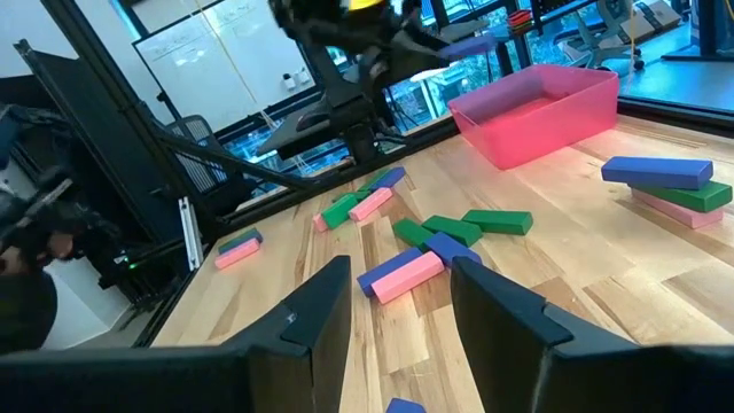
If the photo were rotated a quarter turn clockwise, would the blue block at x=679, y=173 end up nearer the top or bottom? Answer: bottom
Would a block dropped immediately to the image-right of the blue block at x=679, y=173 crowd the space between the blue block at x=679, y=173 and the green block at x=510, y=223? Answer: no
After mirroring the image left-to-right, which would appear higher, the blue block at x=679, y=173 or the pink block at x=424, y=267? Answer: the blue block
